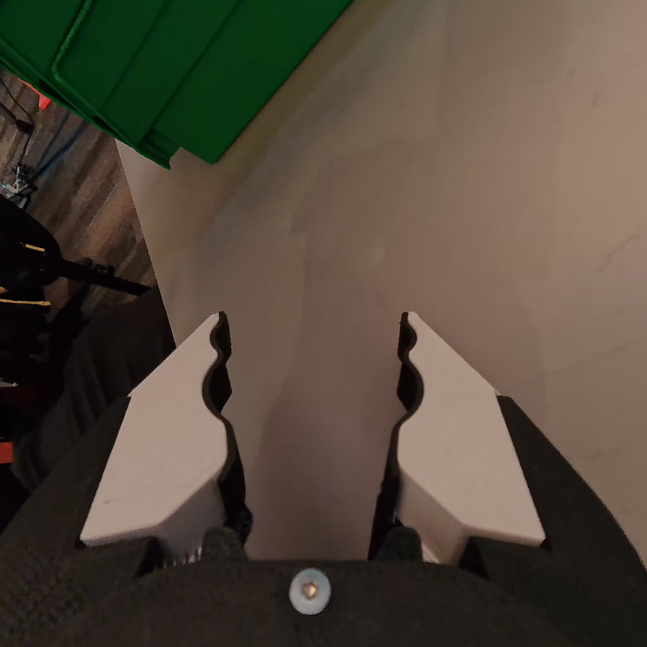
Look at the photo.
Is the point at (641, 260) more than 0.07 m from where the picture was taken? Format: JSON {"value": true}
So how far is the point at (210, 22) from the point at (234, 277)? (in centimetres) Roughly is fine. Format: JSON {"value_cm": 13}
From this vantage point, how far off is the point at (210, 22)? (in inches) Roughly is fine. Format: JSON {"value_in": 8}
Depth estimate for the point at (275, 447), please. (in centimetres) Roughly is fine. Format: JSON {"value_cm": 19}
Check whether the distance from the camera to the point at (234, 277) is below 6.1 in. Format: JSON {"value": false}
